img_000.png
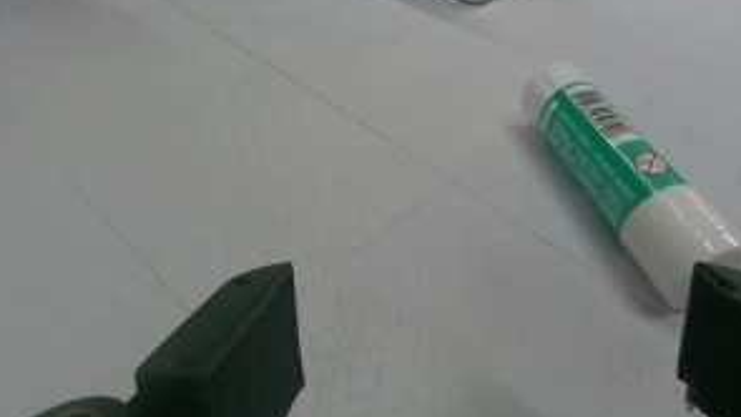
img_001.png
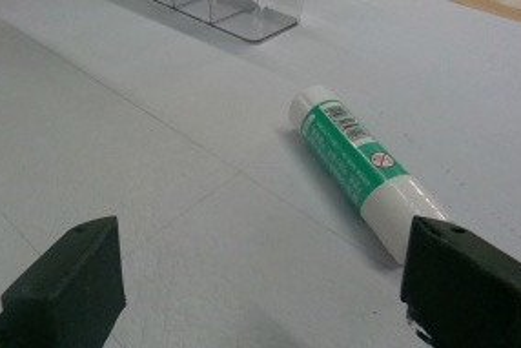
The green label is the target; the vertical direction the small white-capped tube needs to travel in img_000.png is up.
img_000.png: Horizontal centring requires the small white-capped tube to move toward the left.
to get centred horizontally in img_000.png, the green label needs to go left.
